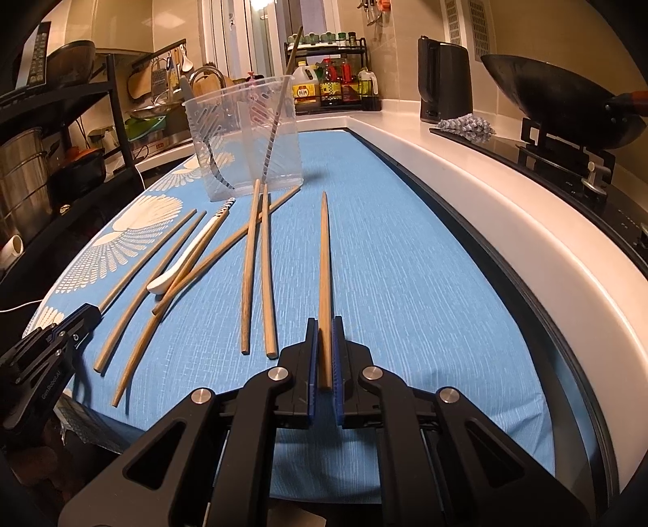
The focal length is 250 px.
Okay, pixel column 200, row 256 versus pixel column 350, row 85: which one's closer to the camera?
Pixel column 200, row 256
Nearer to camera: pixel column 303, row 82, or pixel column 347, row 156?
Pixel column 347, row 156
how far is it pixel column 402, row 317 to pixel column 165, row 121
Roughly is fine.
149 cm
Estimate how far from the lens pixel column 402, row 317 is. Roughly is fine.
14 cm
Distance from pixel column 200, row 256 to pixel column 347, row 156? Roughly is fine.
34 cm
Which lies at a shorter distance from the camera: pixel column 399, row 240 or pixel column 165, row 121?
Pixel column 399, row 240
